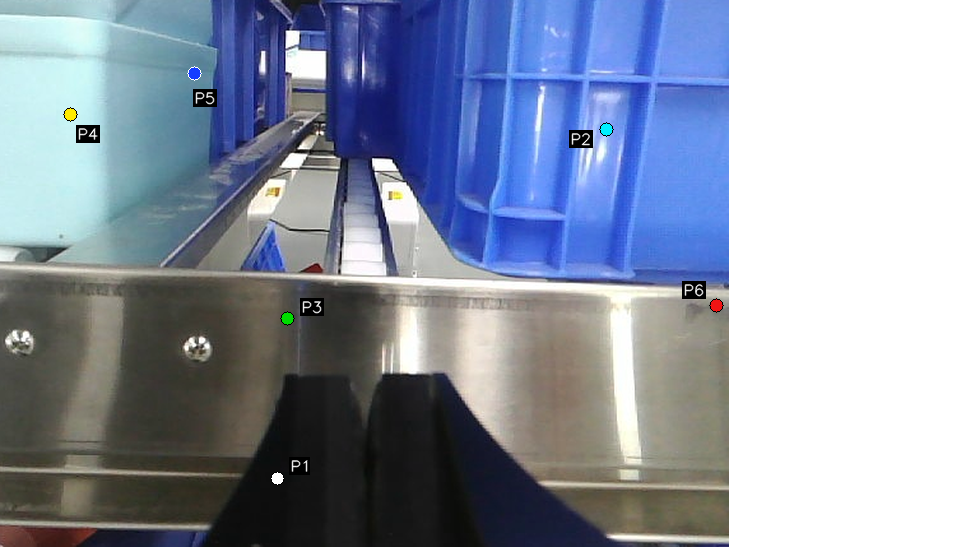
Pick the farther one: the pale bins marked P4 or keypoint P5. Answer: keypoint P5
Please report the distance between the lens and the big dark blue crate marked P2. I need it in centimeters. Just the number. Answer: 25.3
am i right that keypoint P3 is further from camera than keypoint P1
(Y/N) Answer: Y.
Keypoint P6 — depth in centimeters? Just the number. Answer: 20.9
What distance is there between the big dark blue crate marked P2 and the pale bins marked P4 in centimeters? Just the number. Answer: 22.5
